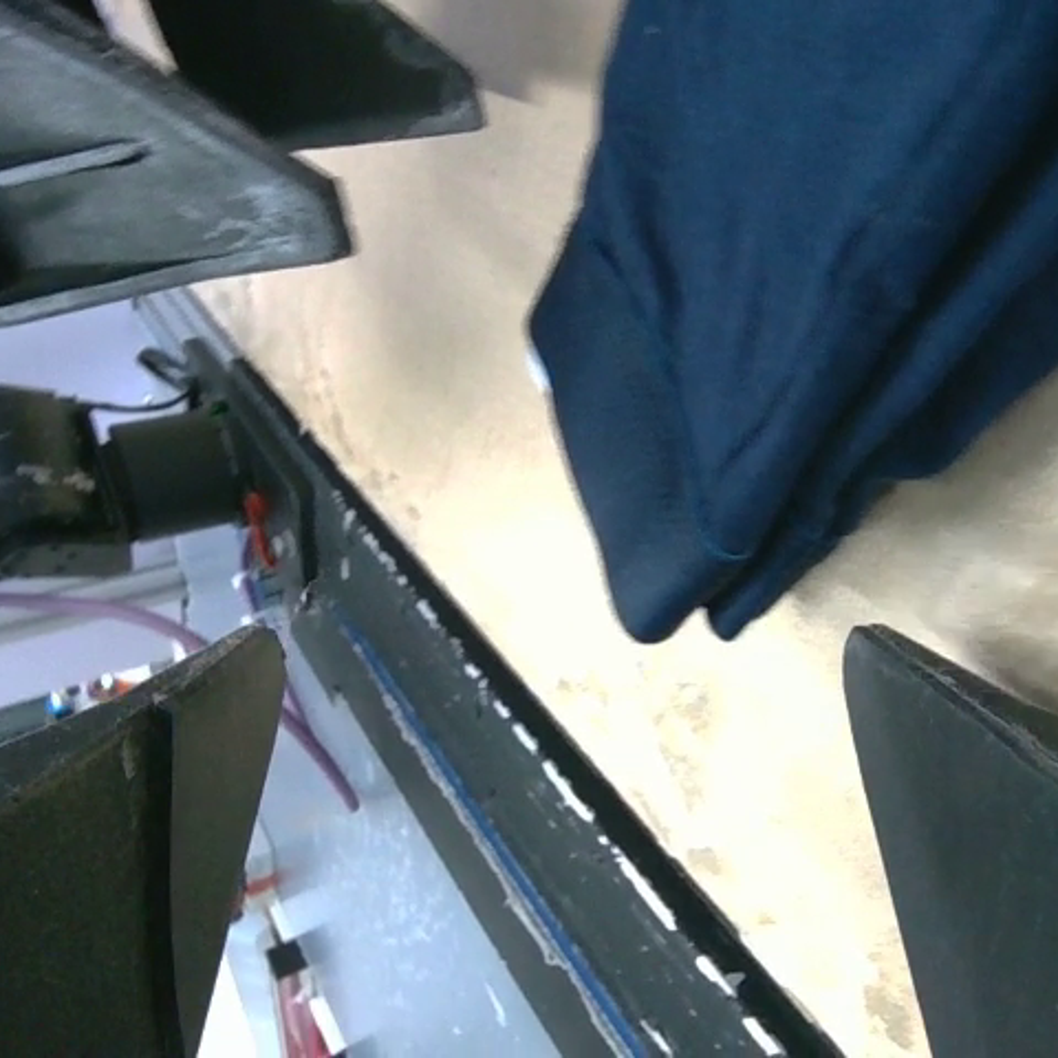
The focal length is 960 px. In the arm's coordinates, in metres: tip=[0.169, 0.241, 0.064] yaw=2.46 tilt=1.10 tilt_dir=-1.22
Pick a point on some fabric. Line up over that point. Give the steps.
Fabric: pixel (895, 177)
Where the gripper would land: (665, 611)
Offset right in the image ≈ 0.034 m
Offset up in the image ≈ 0.069 m
Image right, in the arm's axes = (cos(yaw), sin(yaw)) = (cos(2.46), sin(2.46)) = (-0.777, 0.630)
Image up, in the arm's axes = (-sin(yaw), cos(yaw)) = (-0.630, -0.777)
Move = offset right * image right + offset up * image up = 0.034 * (-0.777, 0.630) + 0.069 * (-0.630, -0.777) = (-0.070, -0.032) m
New position = tip + move = (0.169, 0.241) + (-0.070, -0.032) = (0.099, 0.209) m
Length of the move = sqrt((-0.070)^2 + (-0.032)^2) = 0.077 m
Lined up before the move (within 0.02 m)? 0.077 >= 0.02, so no
